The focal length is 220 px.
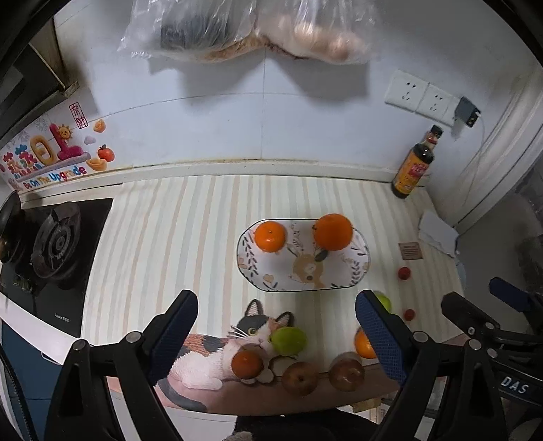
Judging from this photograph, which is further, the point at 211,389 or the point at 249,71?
the point at 249,71

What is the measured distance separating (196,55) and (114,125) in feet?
1.001

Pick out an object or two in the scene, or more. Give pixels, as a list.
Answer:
- plastic bags (249, 25)

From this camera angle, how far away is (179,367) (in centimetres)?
31.0

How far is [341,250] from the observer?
451mm

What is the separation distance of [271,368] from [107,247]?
471 millimetres

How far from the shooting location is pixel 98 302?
355mm

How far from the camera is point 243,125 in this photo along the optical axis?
448 mm

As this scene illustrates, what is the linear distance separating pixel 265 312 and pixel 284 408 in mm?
195

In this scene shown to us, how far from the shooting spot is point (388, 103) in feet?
1.249

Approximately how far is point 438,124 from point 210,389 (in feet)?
2.587

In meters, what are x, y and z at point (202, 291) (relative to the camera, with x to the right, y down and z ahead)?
(-0.136, 0.140, 0.397)

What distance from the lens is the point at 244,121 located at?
0.439m

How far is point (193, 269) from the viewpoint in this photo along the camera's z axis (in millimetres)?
421

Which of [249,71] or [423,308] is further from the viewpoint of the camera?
[423,308]

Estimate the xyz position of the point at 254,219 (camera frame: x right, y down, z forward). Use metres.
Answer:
(-0.039, -0.002, 0.493)

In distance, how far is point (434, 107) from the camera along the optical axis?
35.5 centimetres

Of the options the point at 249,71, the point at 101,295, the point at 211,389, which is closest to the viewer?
the point at 211,389
